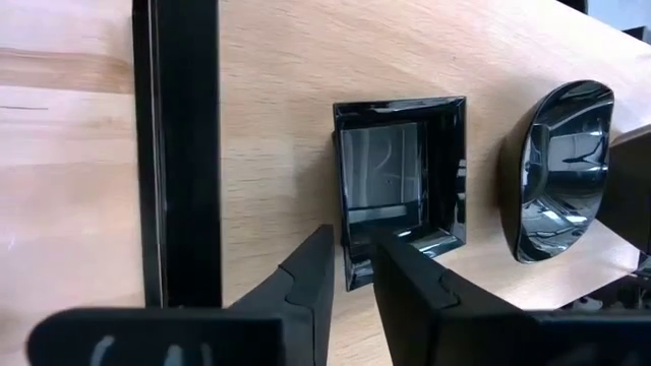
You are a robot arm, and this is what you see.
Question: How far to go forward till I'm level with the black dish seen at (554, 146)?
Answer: 8 centimetres

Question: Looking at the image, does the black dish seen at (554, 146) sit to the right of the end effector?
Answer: yes

